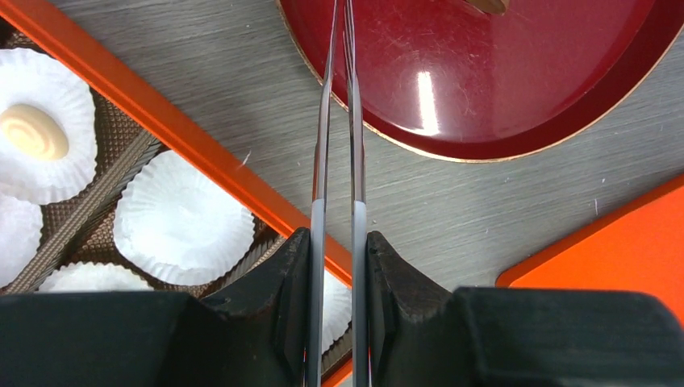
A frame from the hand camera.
> what depth is the surface at (572,355) at
In metres, please. Answer in a sentence.
The surface at (572,355) appears at a camera distance of 0.031 metres.
> How far back from the lens is the surface at (482,364) (metres)? Answer in a sentence.
Along the camera's viewing axis, the surface at (482,364) is 0.033 metres out.
> quick check: the surface at (590,209) or the surface at (288,230) closer to cam? Answer in a sentence.
In the comparison between the surface at (590,209) and the surface at (288,230), the closer to the camera is the surface at (288,230).
> The surface at (489,131) to the surface at (572,355), how far (metres)? Answer in a sentence.
Measured in 3D, the distance from the surface at (489,131) to the surface at (572,355) is 0.267 metres.
> Relative to the camera, is the surface at (169,40) farther off than the surface at (489,131)? Answer yes or no.
No.
> How far off is the surface at (373,68) from whoever took this picture (metres)? Answer in a sentence.
The range from the camera to the surface at (373,68) is 0.245 metres.
> Roughly how far is the surface at (169,40) from the surface at (288,230) in the actual scene (metres)? Answer in a sentence.
Measured in 3D, the distance from the surface at (169,40) to the surface at (288,230) is 0.146 metres.
